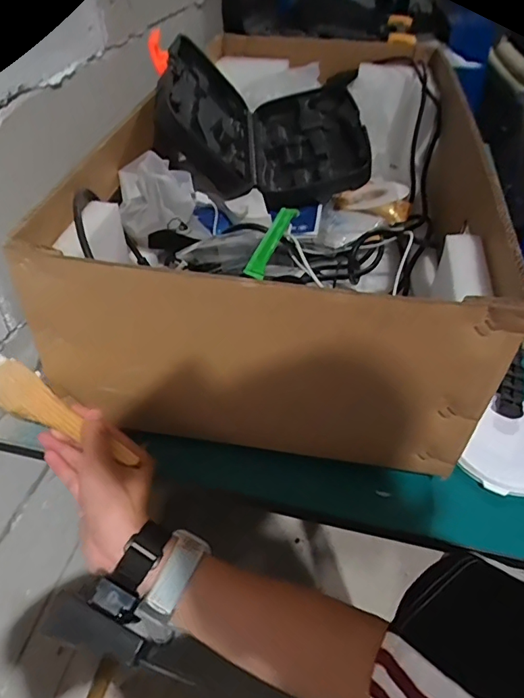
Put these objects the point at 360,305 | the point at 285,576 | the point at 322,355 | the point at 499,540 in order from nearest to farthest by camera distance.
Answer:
the point at 360,305 < the point at 322,355 < the point at 499,540 < the point at 285,576

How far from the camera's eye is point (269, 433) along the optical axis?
459 millimetres

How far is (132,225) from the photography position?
1.836 ft

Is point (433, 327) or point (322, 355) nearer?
point (433, 327)

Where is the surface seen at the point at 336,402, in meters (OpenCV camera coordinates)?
(0.062, 0.045, 0.412)

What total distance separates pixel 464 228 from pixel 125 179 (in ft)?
1.26

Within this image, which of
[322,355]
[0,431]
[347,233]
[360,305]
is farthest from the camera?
[347,233]

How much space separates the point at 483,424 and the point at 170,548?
35.4cm

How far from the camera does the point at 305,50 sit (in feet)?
2.99

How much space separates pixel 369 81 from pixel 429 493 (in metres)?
0.79

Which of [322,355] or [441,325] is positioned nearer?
[441,325]

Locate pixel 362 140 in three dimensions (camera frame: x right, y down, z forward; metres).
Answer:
(0.138, -0.286, 0.673)

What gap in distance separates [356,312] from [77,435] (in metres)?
0.27

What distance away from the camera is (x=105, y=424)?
43.5cm

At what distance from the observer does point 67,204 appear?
436mm

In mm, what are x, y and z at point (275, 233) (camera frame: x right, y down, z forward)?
(12, -109, 465)

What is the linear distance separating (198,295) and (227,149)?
410 millimetres

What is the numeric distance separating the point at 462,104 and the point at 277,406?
1.928ft

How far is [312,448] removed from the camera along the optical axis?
464mm

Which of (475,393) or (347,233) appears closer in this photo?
(475,393)

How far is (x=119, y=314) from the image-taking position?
1.309ft

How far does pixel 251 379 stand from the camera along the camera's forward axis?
0.42m

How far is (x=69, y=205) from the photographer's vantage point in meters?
0.44
